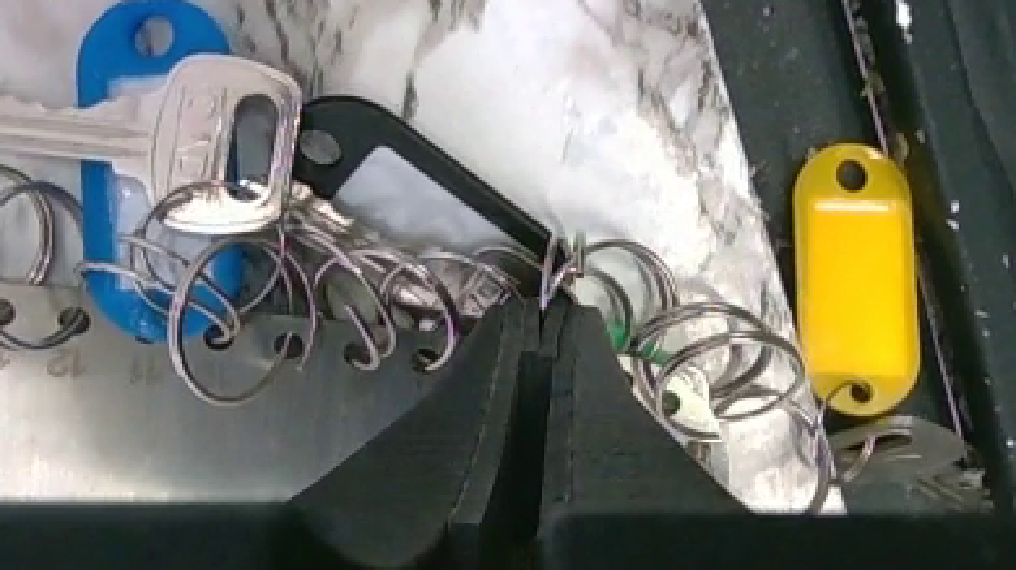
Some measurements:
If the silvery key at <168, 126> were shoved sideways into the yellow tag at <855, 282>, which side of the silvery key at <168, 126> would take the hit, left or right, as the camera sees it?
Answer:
right
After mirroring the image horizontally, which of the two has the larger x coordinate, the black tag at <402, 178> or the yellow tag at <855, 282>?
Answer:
the black tag
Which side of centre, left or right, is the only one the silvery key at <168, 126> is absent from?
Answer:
right
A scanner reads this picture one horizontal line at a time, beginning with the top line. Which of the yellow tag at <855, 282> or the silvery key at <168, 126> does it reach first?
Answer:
the silvery key
